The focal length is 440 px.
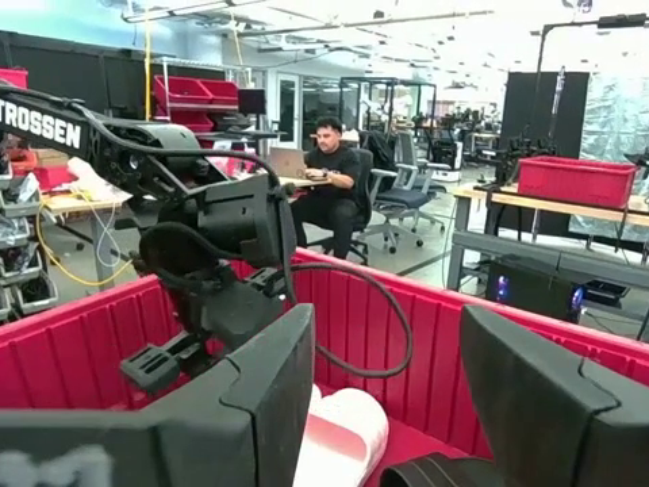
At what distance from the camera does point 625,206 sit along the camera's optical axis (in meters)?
2.275

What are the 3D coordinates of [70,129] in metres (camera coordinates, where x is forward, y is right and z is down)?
(0.374, -0.213, -0.096)

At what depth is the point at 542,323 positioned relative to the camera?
1.416ft

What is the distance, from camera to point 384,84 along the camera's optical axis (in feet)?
18.419

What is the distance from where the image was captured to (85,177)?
244.9cm

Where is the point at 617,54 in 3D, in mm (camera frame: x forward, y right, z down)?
(3795, 2653, -1709)

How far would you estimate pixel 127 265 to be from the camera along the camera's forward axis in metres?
2.659

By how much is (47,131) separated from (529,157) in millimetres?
2907

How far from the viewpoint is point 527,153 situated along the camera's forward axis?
2813 millimetres

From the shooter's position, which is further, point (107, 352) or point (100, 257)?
point (100, 257)

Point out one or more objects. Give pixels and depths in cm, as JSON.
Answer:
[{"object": "bin", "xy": [383, 392], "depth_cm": 58.2}]

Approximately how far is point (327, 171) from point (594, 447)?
10.861 feet

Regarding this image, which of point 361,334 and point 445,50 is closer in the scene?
point 361,334

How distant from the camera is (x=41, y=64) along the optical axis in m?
4.183

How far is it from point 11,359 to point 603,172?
8.599 feet

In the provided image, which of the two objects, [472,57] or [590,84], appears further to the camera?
[472,57]

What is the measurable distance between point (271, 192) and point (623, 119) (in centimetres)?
458.1

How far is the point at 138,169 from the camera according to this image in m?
0.354
